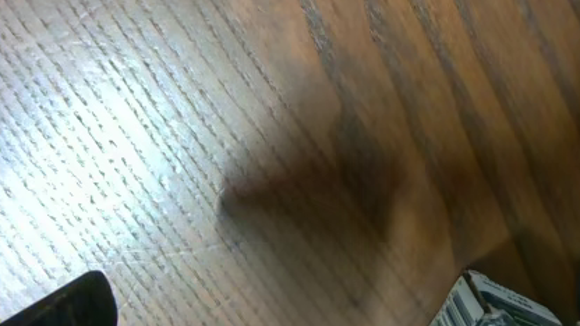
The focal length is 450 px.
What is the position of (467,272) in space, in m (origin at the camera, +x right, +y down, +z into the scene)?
(0.050, 0.031, 0.124)

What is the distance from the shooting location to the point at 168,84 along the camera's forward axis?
121 millimetres

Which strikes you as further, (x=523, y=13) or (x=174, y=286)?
(x=174, y=286)

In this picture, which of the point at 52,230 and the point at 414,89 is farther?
the point at 52,230

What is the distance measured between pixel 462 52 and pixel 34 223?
12.7 centimetres

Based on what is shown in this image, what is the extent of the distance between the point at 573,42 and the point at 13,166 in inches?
6.07

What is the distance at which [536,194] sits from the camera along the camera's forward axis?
4.68 inches

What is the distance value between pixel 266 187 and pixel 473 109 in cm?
5.9

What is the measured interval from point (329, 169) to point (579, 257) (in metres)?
0.075

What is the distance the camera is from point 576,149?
0.115m

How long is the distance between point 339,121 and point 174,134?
1.74 inches

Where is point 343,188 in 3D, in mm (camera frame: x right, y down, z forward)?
(15, 7, 124)

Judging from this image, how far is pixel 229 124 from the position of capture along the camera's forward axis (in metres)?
0.122

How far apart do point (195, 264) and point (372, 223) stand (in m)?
0.052

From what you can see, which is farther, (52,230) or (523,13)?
(52,230)

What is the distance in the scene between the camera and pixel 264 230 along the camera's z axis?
0.129 metres

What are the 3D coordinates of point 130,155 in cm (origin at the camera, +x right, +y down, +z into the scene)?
(-4.3, -0.2, 12.7)

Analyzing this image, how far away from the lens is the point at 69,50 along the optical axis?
0.122m

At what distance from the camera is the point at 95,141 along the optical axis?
5.03 inches

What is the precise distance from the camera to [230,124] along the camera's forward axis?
0.401ft

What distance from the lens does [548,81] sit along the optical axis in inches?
4.37
